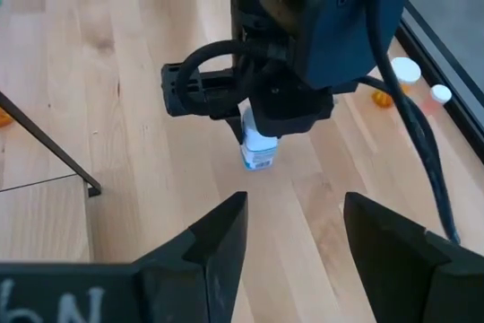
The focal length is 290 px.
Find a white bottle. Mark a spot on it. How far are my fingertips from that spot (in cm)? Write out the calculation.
Where the fingertips would meet: at (295, 210), depth ≈ 10.9 cm
White bottle: at (260, 146), depth ≈ 32.5 cm
Forward = object depth - fingertip depth = 32.5 - 10.9 = 21.6 cm
Right of the fingertips ≈ -1.8 cm
Down from the fingertips ≈ -3.4 cm
Straight-line distance = sqrt(forward^2 + right^2 + down^2) = sqrt(21.6^2 + (-1.8)^2 + (-3.4)^2) = 21.9 cm
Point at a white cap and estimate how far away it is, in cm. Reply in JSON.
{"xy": [405, 67], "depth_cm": 40.6}
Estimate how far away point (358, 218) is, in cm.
9.2
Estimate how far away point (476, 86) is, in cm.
174.6
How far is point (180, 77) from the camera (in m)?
0.23
